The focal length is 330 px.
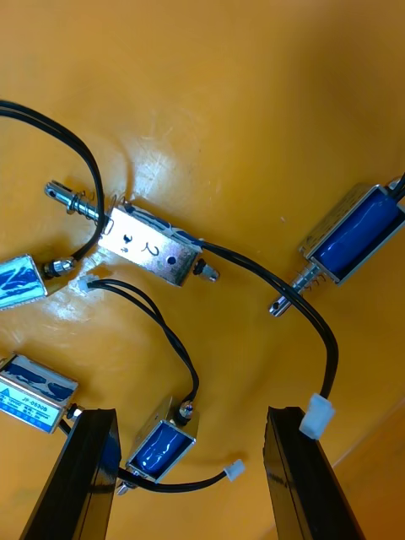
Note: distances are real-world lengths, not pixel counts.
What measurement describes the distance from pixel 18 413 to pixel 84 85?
11.7 centimetres

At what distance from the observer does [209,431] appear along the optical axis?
0.137 m

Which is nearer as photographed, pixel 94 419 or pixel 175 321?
pixel 94 419

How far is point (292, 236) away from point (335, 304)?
0.098 feet

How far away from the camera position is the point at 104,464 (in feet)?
0.276

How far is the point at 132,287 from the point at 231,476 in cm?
9.1

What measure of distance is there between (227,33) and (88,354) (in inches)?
4.83

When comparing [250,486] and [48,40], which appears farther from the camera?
[250,486]

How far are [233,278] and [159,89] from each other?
0.068m

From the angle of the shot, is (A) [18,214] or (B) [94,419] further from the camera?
(A) [18,214]

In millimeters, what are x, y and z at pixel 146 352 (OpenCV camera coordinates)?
(-19, 35, 129)

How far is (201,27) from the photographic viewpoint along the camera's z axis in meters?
0.100

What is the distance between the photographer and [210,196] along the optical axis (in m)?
0.113

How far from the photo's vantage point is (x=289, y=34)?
0.099 meters

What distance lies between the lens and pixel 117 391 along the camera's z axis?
135 mm

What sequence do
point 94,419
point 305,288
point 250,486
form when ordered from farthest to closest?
1. point 250,486
2. point 305,288
3. point 94,419

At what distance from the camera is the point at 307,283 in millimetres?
111

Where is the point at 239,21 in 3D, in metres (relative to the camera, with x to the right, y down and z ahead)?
(0.014, -0.073, 0.099)

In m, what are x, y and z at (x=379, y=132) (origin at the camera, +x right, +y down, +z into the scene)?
(0.059, -0.041, 0.104)

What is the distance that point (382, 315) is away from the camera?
0.119m

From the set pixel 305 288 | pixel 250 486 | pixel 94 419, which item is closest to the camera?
pixel 94 419

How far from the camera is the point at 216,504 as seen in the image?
0.146 meters

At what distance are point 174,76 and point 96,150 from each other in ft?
0.114
